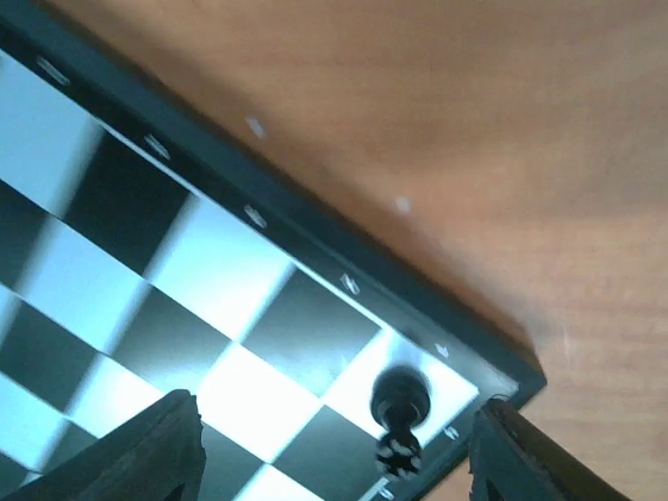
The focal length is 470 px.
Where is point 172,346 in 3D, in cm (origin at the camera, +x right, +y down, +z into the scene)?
(-5.0, 3.0, 14.4)

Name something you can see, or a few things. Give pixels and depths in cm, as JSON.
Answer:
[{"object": "board", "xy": [97, 198], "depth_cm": 13.2}]

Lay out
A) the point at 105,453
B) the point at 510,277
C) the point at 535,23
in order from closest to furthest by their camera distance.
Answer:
the point at 105,453
the point at 535,23
the point at 510,277

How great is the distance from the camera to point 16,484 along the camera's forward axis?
0.172 m

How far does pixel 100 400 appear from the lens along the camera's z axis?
0.154 metres

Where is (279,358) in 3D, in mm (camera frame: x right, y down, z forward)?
(-16, 32, 139)

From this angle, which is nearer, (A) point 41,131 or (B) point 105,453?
(B) point 105,453

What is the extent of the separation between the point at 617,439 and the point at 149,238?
0.526 feet

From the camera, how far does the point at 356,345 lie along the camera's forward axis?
0.441ft

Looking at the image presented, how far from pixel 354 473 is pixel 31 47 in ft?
0.506

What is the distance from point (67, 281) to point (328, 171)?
8.6 centimetres

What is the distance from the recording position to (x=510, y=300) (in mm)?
141

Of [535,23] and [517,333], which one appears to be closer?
[535,23]

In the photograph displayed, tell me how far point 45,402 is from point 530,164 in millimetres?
173

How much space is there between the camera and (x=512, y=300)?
5.54 inches

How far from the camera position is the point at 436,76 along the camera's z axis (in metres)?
0.125

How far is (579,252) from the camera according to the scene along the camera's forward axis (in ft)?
0.438

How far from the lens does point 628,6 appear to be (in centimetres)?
11.4
